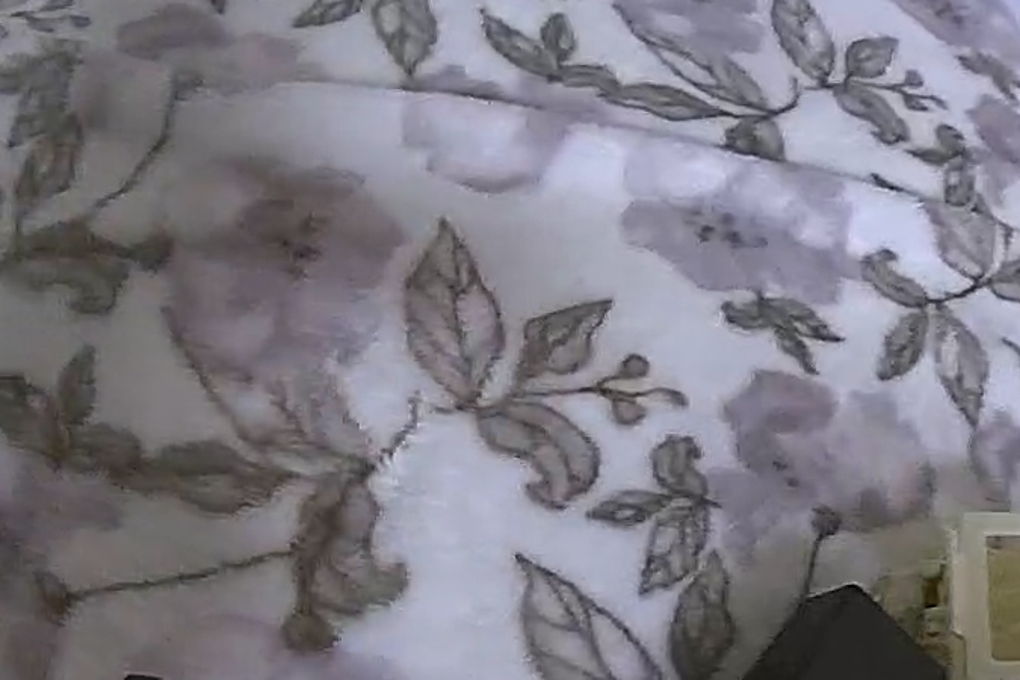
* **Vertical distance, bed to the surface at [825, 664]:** 0.025 m.
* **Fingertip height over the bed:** 0.083 m.
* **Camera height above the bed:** 0.212 m.
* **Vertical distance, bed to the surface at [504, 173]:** 0.000 m.
